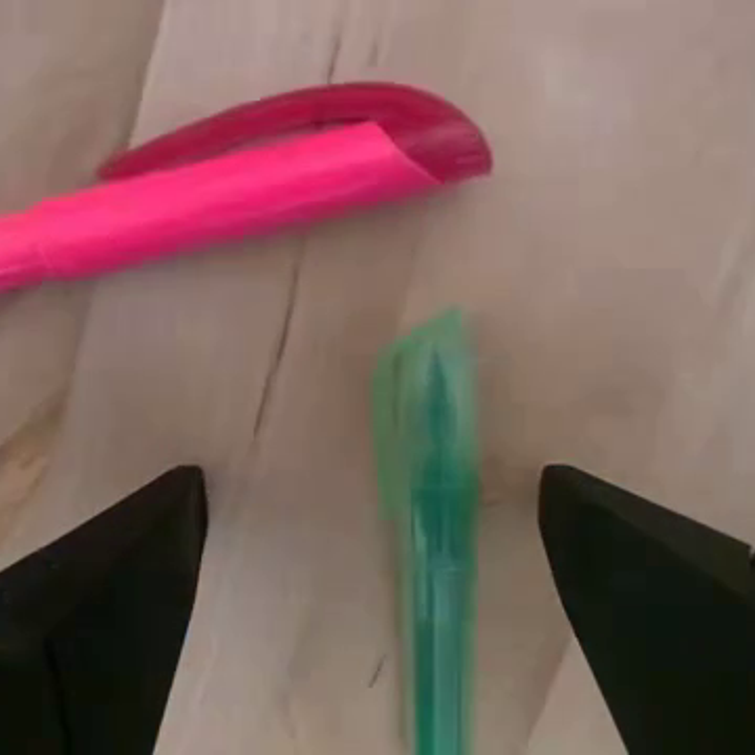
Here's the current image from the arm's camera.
Right now, the pink marker is 5.4 cm from the gripper tips.
